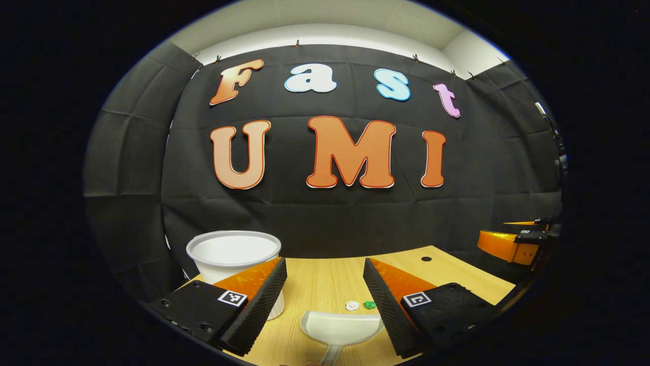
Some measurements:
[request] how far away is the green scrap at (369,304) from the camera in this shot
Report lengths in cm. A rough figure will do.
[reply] roughly 30cm
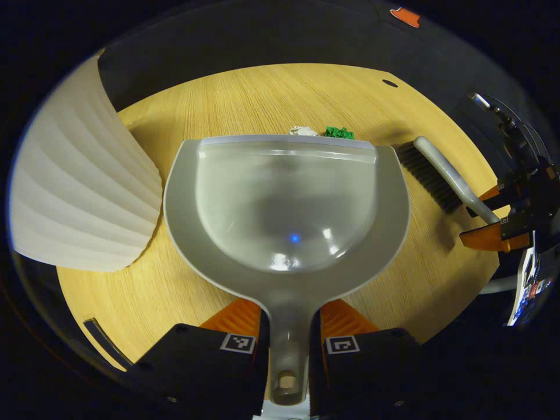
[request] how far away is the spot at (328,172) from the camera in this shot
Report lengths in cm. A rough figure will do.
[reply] roughly 16cm
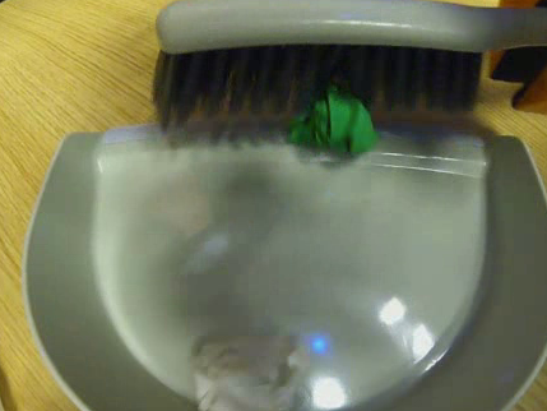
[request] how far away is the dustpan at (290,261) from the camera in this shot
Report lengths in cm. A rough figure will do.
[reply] roughly 15cm
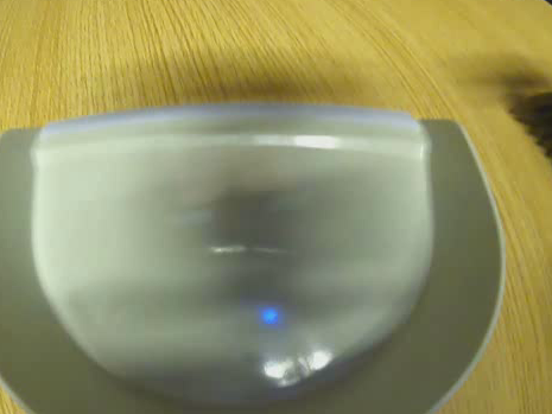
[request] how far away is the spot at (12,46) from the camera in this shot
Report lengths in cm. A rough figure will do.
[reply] roughly 18cm
